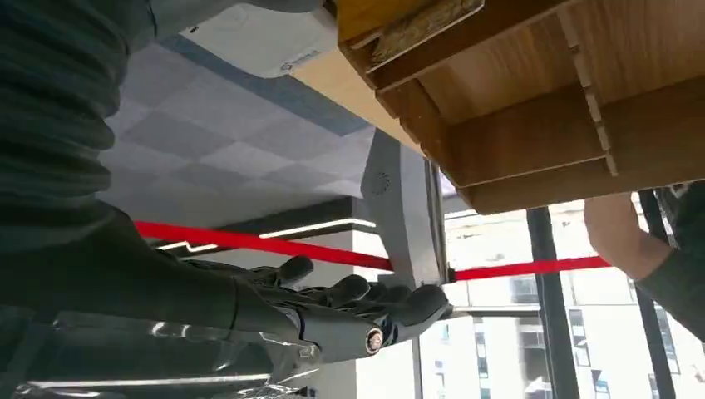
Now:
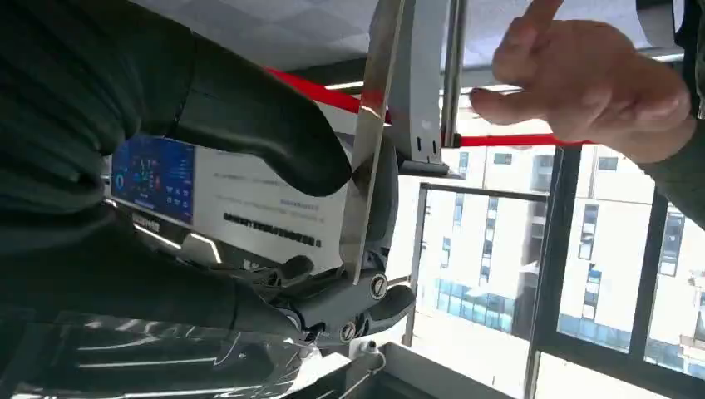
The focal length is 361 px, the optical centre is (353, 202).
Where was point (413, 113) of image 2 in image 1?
[413, 259]
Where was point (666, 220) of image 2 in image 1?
[657, 318]
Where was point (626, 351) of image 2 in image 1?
out of view
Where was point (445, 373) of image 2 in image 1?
out of view
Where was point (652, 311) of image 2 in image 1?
out of view
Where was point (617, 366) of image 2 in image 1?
out of view
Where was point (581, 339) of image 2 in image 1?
out of view
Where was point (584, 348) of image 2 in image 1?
out of view
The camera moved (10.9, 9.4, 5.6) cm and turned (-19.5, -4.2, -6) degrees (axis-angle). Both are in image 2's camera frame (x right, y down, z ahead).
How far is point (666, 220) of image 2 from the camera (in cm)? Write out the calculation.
Match in image 1: (657, 318)
Lens distortion: small
With the camera's turn undone = (657, 318) rotated by (19.5, 4.2, 6) degrees = (675, 227)
Parallax in x = 675 - 666 = 9 px, too small to triangulate
Depth ≈ 260.9 cm
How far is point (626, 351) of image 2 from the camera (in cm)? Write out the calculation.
Match in image 1: out of view, so can't triangulate
Depth ≈ 275.3 cm
